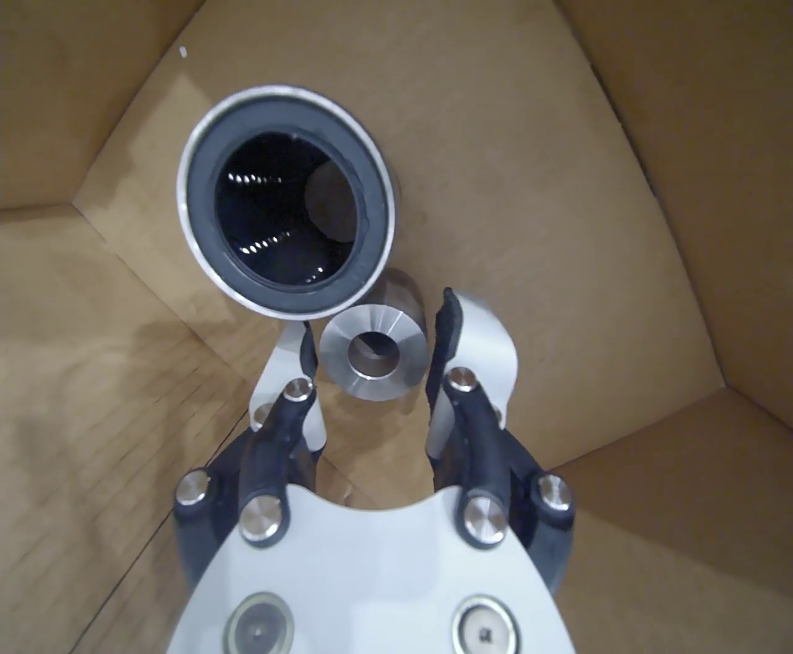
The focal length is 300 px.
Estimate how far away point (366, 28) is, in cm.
10.2
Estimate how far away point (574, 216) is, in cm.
11.9
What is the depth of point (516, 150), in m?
0.113
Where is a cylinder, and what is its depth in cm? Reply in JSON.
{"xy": [287, 196], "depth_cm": 10.7}
